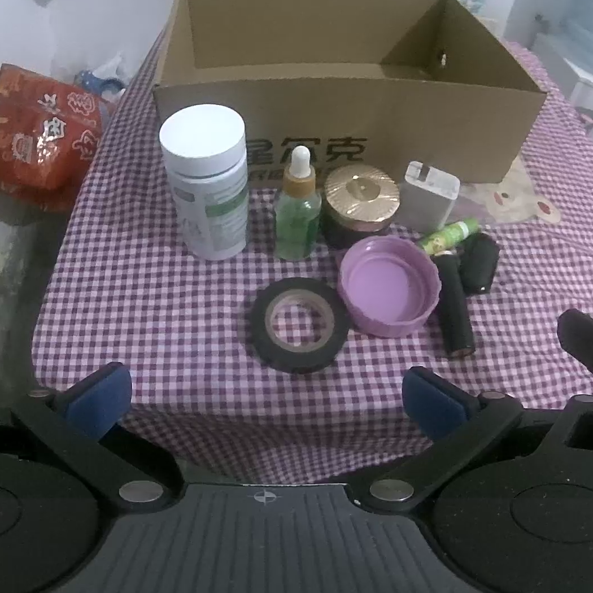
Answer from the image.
- Which way, left or right, should the purple lid at (389, 286) be dragged across the image to reach the white bottle at (204, 140)?
- Left.
- Is the dropper bottle at (298, 204) too wide to fit in a gripper that opens to 5 cm? Return a boolean.
- False
- Is a finger opening of 11 cm wide enough for the white bottle at (204, 140)? Return a boolean.
- True
- I'm trying to figure out the layout here. Is the dropper bottle at (298, 204) on the left or the right of the white bottle at (204, 140) in the photo?
- Right.
- Seen in the photo, is the cardboard box at (427, 66) positioned left or right of the dropper bottle at (298, 204)?
- Right.
- Across the image, toward the gold-lidded jar at (361, 193), which way does the white bottle at (204, 140) need to go? Left or right?
- Right.
